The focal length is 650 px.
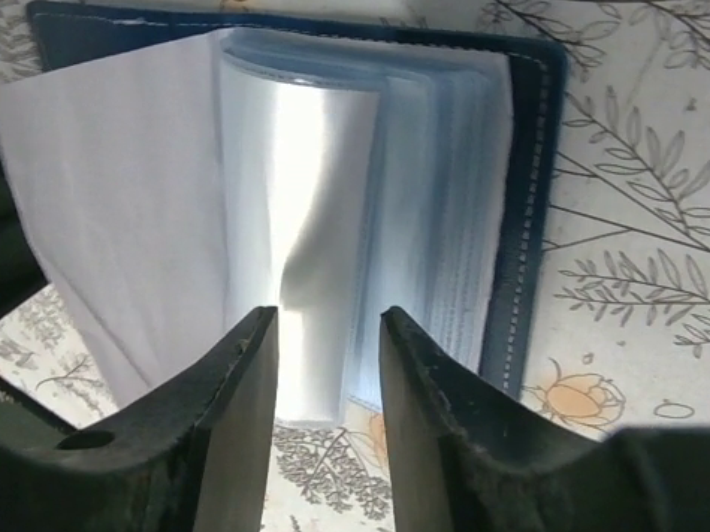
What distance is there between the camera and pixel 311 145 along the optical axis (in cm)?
13.9

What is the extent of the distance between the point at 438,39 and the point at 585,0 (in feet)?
0.103

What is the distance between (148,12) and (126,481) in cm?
16.3

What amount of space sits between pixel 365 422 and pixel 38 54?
163 millimetres

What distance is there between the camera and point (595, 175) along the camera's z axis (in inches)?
5.50

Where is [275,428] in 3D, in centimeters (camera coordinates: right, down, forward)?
(-2.9, 5.9, 23.8)

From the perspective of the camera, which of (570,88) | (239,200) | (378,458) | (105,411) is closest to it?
(570,88)

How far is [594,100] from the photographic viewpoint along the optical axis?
0.436ft

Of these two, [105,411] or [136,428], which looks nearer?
[136,428]

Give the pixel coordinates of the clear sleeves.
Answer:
[349, 159]

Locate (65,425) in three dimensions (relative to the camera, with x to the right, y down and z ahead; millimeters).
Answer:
(-149, 81, 327)

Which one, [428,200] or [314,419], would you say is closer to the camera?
[428,200]

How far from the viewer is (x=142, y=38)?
0.180 metres

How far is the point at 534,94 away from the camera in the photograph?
13.8 cm

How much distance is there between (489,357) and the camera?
0.572ft

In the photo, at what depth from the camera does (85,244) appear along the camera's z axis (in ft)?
0.557

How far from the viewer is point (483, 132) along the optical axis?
143 millimetres

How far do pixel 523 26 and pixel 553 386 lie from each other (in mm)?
91
